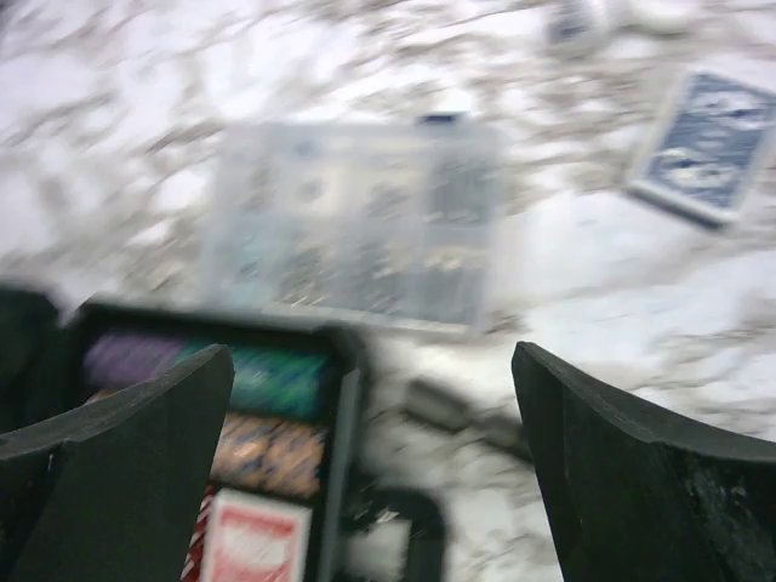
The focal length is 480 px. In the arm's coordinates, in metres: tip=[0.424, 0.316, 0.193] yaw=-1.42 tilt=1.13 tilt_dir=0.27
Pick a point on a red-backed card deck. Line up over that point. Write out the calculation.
Red-backed card deck: at (257, 534)
Where the gripper would land: (446, 384)
Gap right in the image ≈ -0.116 m
Gap up in the image ≈ -0.091 m
Image right, in the arm's axes = (cos(yaw), sin(yaw)) = (cos(-1.42), sin(-1.42)) = (0.150, -0.989)
Image up, in the arm's axes = (-sin(yaw), cos(yaw)) = (0.989, 0.150)
Move = gap right * image right + gap up * image up = -0.116 * (0.150, -0.989) + (-0.091) * (0.989, 0.150) = (-0.107, 0.101) m
Target = tip + move = (0.424, 0.316) + (-0.107, 0.101) = (0.317, 0.417) m
Length of the move = sqrt((-0.107)^2 + 0.101^2) = 0.147 m
Lined up already (within 0.02 m)? 0.147 >= 0.02, so no
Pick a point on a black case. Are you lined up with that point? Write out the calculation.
Black case: at (41, 372)
Where the gripper would land: (446, 384)
Gap right in the image ≈ -0.267 m
Gap up in the image ≈ 0.010 m
Image right, in the arm's axes = (cos(yaw), sin(yaw)) = (cos(-1.42), sin(-1.42)) = (0.150, -0.989)
Image up, in the arm's axes = (-sin(yaw), cos(yaw)) = (0.989, 0.150)
Move = gap right * image right + gap up * image up = -0.267 * (0.150, -0.989) + 0.010 * (0.989, 0.150) = (-0.030, 0.266) m
Target = tip + move = (0.424, 0.316) + (-0.030, 0.266) = (0.394, 0.582) m
Length of the move = sqrt((-0.030)^2 + 0.266^2) = 0.268 m
Lined up (within 0.02 m)? 0.268 >= 0.02, so no
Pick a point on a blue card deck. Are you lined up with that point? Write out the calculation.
Blue card deck: at (699, 163)
Where the gripper would land: (446, 384)
Gap right in the image ≈ 0.162 m
Gap up in the image ≈ 0.128 m
Image right, in the arm's axes = (cos(yaw), sin(yaw)) = (cos(-1.42), sin(-1.42)) = (0.150, -0.989)
Image up, in the arm's axes = (-sin(yaw), cos(yaw)) = (0.989, 0.150)
Move = gap right * image right + gap up * image up = 0.162 * (0.150, -0.989) + 0.128 * (0.989, 0.150) = (0.151, -0.141) m
Target = tip + move = (0.424, 0.316) + (0.151, -0.141) = (0.575, 0.175) m
Length of the move = sqrt(0.151^2 + (-0.141)^2) = 0.207 m
Lined up (within 0.02 m)? 0.207 >= 0.02, so no
